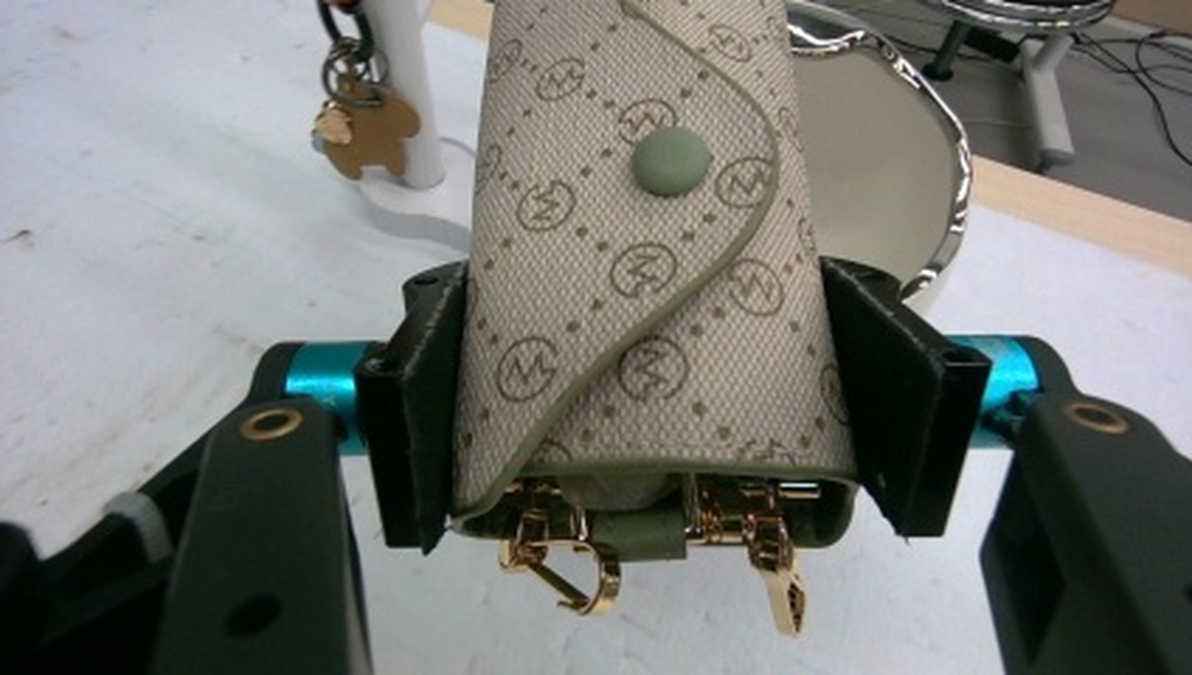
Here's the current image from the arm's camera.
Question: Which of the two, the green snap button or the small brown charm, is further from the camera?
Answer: The small brown charm.

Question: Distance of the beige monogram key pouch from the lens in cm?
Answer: 8.9 cm.

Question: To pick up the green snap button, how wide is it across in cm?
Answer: 1.2 cm.

